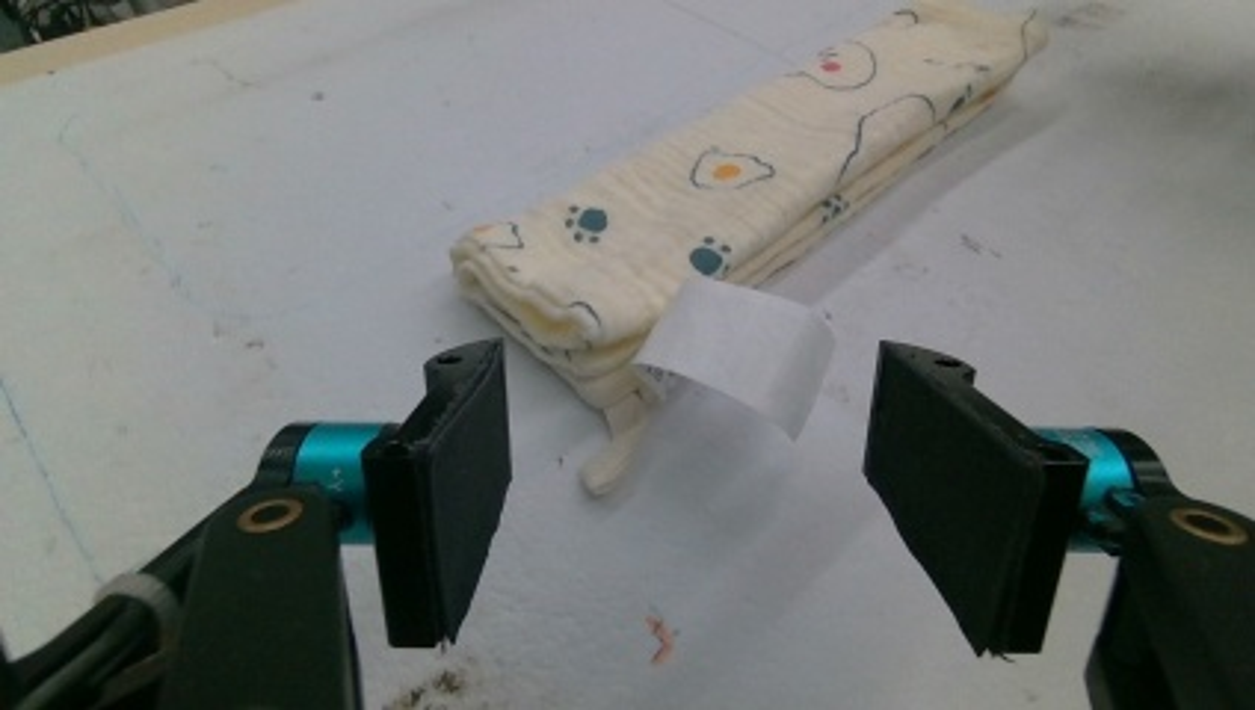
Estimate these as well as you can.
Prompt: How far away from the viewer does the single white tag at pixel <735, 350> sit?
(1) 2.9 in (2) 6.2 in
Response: (2)

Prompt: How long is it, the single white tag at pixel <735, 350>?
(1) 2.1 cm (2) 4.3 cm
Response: (2)

